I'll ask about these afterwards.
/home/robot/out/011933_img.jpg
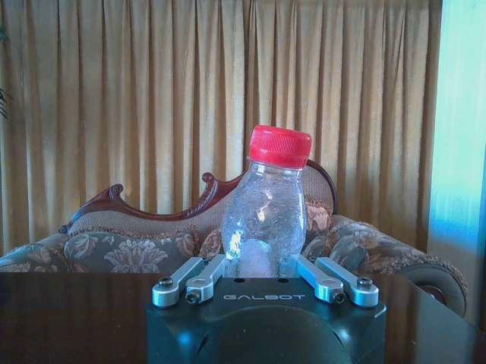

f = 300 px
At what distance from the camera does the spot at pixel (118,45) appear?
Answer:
7.4 feet
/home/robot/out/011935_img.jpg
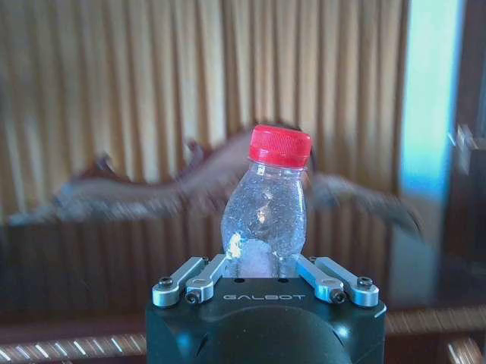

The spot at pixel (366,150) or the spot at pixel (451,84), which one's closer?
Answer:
The spot at pixel (451,84)
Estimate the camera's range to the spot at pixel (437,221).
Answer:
6.1 feet
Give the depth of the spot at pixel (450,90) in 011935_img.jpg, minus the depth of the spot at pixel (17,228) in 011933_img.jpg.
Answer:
-2.0 feet
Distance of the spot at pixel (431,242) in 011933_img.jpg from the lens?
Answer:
6.8 feet
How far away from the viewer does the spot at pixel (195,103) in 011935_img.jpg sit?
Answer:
7.9 feet
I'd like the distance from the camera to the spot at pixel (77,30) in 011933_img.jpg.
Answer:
7.4 feet
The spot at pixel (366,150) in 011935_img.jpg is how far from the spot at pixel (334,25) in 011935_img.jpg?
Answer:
3.6 feet
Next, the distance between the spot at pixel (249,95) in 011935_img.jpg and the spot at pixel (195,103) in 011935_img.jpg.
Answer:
1.5 feet
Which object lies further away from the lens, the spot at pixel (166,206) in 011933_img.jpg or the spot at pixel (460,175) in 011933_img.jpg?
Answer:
The spot at pixel (166,206) in 011933_img.jpg
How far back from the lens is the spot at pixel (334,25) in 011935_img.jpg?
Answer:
8.0 feet
